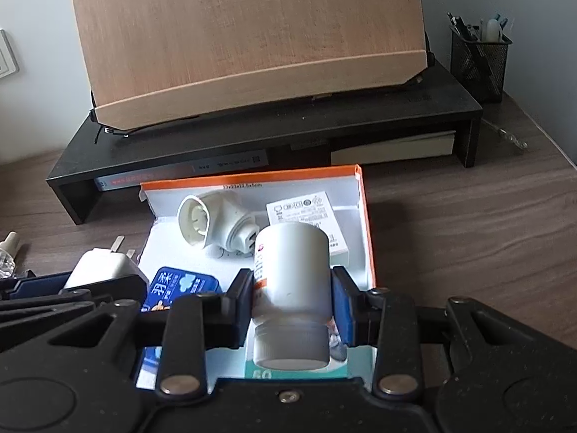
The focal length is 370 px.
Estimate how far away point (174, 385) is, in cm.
5.6
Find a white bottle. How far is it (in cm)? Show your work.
Position in the image: (291, 277)
Opposite edges: (291, 221), (291, 371)
Apparent size = 371 - 221 = 150 px
True size ~ 5.4 cm
Distance = focal length * true size / apparent size = 370 * 5.4 / 150 = 13.3 cm
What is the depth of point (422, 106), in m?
0.359
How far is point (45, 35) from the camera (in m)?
0.464
